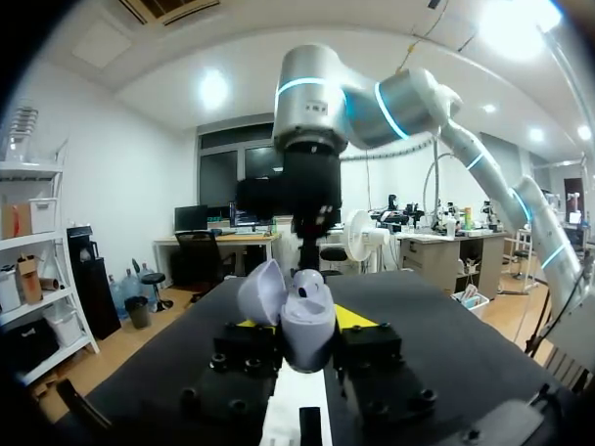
**From where the camera is, is the single open earbud case @ (307, 332) the more distant one compared to the surface at (166, 284)?**
no

**More than 400 mm between the camera and the surface at (321, 375)?**
no

**Is the surface at (176, 258) or is the surface at (166, 86) the farther one from the camera? Tell me briefly.**
It's the surface at (176, 258).

**Estimate depth: the surface at (289, 150). Tell me briefly.**
Somewhere near 224 mm.

**Depth reading at the surface at (272, 232)? Tell me briefly.**
That's 2615 mm.

**What is the true 3D distance from the single open earbud case @ (307, 332) to the surface at (289, 150)? Tell me briefly.**
Approximately 191 mm.

**Please give distance of the surface at (250, 326) from the surface at (166, 86). Tell me briefly.**
Around 2694 mm.

